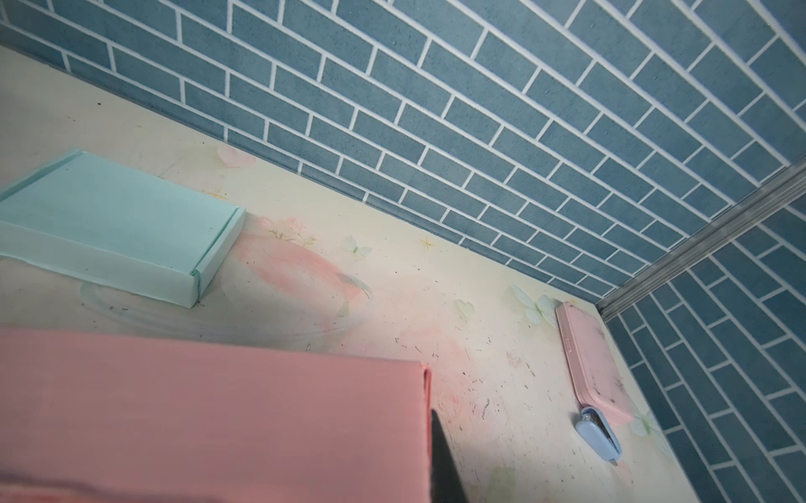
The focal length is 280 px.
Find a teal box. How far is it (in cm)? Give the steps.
Pixel: (96, 221)
Edge pixels: (98, 283), (133, 169)
Apparent size = √((133 - 98)² + (283 - 169)²) = 119 px
Actual size ≈ 11.6 cm
Depth = focal length × actual size / apparent size = 280 × 11.6 / 119 = 27.3 cm
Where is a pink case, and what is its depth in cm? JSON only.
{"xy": [594, 374], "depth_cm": 46.0}
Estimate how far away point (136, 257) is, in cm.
24.5
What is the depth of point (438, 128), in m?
0.463
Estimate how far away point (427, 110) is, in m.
0.446
